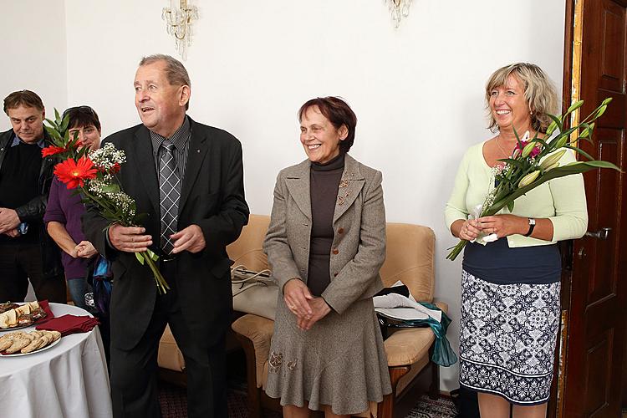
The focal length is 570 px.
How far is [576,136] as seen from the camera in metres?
2.31

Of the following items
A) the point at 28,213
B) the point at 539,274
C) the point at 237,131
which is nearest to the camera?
the point at 539,274

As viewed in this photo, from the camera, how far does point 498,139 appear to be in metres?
2.27

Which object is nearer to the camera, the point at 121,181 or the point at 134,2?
the point at 121,181

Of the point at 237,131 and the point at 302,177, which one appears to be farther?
the point at 237,131

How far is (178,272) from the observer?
2.24 m

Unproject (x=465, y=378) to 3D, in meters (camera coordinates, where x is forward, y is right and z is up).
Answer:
(2.28, 0.60, -0.67)

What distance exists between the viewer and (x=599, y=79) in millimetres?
2441

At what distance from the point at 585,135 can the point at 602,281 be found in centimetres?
107

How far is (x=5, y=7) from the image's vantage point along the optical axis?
14.0ft

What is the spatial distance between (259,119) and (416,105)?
1.13 metres

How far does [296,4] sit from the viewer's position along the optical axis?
3717 millimetres

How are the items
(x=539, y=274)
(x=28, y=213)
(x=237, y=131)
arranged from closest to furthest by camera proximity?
(x=539, y=274)
(x=28, y=213)
(x=237, y=131)

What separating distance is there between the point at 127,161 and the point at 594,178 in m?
1.95

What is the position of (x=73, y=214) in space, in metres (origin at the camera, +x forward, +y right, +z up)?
(2.93, -1.22, -0.03)

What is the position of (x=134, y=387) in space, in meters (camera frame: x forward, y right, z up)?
(2.24, -0.70, -0.70)

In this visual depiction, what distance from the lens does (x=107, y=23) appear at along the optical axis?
15.1ft

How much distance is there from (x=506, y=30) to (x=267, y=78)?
61.9 inches

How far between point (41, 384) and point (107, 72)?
10.7ft

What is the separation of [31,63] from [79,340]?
3.15 meters

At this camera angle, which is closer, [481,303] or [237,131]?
[481,303]

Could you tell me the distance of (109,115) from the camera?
15.3ft

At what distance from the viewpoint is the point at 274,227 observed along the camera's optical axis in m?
2.32
